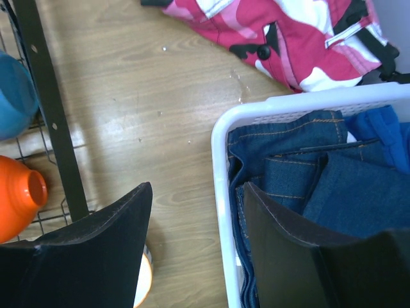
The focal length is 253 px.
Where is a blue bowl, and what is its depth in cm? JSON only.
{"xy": [13, 96], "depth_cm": 28.6}
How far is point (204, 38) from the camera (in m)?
0.35
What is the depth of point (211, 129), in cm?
36.5
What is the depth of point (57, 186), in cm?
36.9
